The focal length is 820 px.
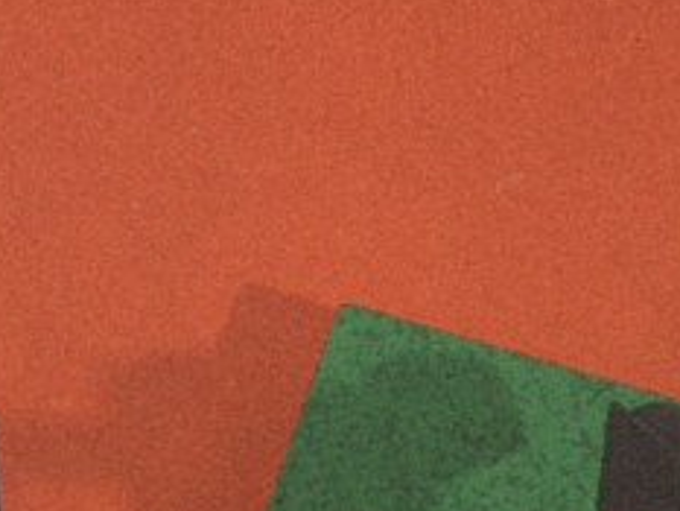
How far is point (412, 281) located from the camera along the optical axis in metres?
0.224

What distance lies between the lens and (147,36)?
26.5cm

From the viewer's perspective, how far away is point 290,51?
0.254 m

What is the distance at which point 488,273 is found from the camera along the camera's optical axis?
221 millimetres

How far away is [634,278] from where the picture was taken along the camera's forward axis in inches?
8.44

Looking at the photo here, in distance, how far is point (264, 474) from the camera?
21.4 centimetres

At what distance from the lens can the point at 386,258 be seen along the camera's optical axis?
227 mm

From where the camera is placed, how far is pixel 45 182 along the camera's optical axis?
0.255 m

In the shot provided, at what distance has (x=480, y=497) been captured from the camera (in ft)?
0.545

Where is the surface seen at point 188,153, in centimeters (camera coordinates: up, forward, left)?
(3.1, 24.9, 4.6)
